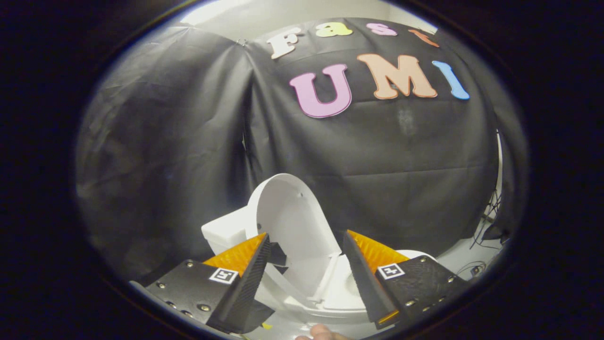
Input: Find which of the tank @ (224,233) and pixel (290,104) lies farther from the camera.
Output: Pixel (290,104)
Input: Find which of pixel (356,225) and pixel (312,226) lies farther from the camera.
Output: Pixel (356,225)
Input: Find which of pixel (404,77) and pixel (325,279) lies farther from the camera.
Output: Pixel (404,77)
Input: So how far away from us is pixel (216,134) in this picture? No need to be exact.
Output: Approximately 56 cm
